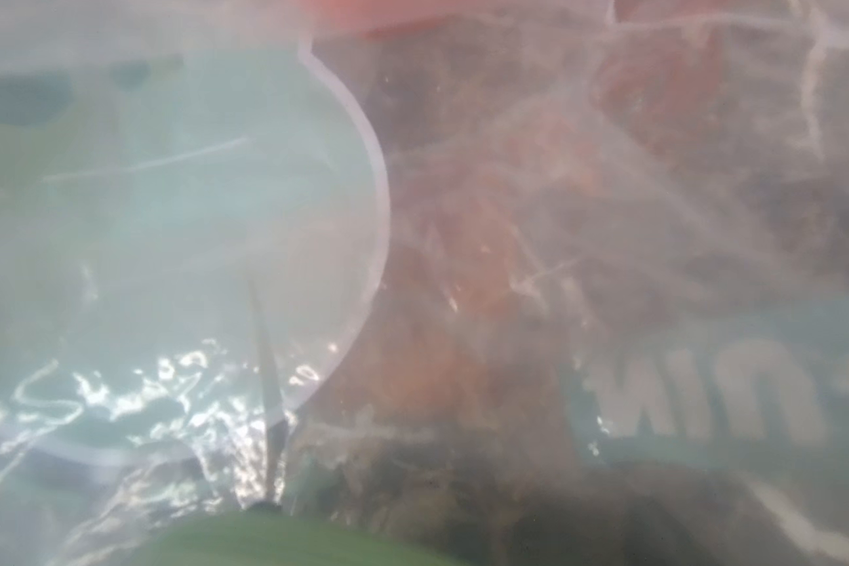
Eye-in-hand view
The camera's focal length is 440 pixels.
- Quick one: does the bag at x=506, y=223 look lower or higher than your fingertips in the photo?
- Higher.
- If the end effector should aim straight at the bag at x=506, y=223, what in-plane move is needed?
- 1.6 cm to the right, then 3.7 cm up.
